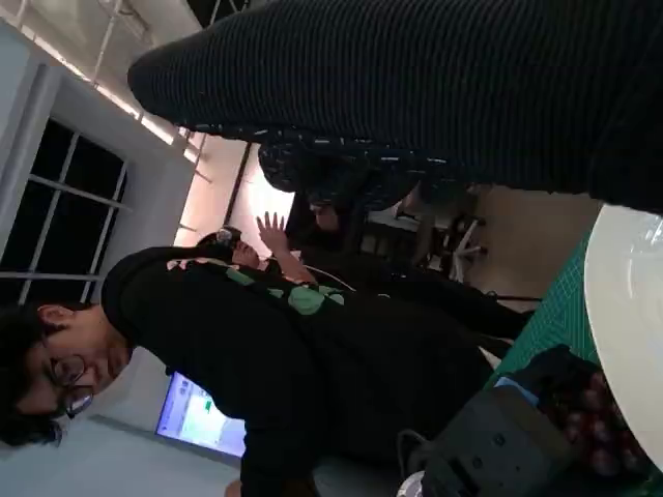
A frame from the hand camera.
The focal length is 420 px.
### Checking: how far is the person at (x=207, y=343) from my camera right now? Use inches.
20.8 inches, roughly.

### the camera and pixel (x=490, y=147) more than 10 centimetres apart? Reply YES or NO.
NO

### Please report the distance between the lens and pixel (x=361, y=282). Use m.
1.075 metres or so.

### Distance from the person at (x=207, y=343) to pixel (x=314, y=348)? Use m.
approx 0.136 metres

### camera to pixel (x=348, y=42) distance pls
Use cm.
About 6.9 centimetres.

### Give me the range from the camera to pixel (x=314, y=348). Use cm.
The camera is 53.8 centimetres from pixel (x=314, y=348).

